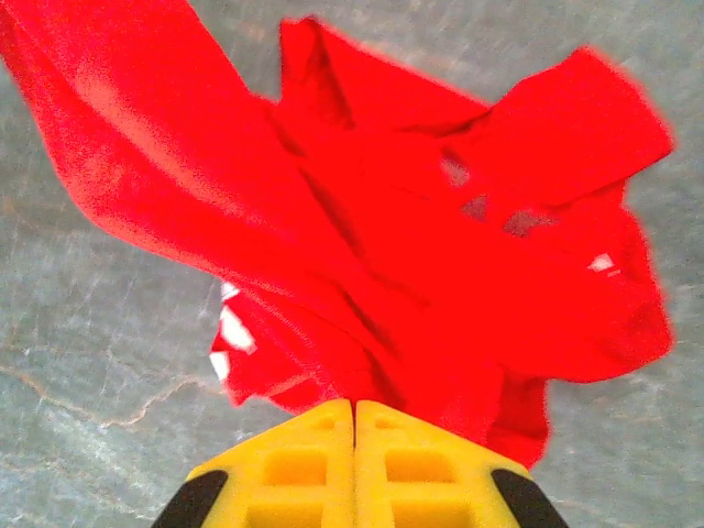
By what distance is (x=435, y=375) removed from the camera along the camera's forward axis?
0.251m

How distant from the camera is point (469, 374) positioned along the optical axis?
25.8 centimetres

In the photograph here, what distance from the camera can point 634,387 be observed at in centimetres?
28.3

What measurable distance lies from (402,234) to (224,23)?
8.34 inches

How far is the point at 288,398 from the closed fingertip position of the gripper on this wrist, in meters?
0.172

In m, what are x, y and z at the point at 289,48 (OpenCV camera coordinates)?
(-0.049, -0.155, 0.313)

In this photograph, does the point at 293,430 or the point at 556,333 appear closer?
the point at 293,430

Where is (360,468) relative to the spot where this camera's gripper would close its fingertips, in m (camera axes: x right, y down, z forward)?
(0.000, -0.004, -0.029)

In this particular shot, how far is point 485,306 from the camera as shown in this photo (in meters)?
0.271

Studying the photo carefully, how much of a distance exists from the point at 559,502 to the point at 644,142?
25.5cm

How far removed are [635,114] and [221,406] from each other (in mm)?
356

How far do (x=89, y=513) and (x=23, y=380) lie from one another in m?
0.089

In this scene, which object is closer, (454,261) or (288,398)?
(288,398)

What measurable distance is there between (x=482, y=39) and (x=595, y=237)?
17.5cm

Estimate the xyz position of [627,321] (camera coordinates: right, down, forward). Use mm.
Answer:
(173, 39, 272)

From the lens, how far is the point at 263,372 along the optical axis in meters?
0.253

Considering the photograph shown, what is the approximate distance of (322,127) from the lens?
0.297 meters

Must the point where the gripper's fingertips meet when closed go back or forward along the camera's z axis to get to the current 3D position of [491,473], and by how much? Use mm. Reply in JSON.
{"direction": "back", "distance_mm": 31}

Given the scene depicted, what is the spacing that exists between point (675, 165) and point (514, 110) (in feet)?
0.438

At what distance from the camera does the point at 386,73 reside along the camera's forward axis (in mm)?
312

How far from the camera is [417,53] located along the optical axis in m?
0.327

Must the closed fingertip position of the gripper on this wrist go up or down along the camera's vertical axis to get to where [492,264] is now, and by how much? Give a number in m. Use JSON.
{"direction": "up", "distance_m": 0.033}

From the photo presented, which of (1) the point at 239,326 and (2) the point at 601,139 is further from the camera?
(2) the point at 601,139

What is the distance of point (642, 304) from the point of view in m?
0.277

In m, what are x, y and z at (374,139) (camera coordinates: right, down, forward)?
(0.012, -0.083, 0.293)

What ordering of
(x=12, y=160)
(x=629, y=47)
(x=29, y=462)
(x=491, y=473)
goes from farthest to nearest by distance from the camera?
(x=629, y=47)
(x=12, y=160)
(x=29, y=462)
(x=491, y=473)

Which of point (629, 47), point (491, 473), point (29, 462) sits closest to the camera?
point (491, 473)
